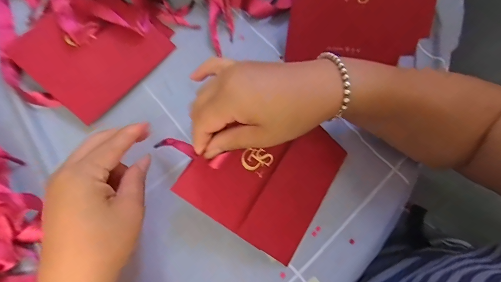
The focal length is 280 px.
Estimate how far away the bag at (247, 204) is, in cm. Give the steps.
Endpoints: (190, 161), (304, 236)
True size ≈ 13.7 cm
Size in the image = √((304 - 190)² + (236 - 161)²) = 136 px
Depth = focal length · true size / size in the image = 280 · 13.7 / 136 = 28.2 cm
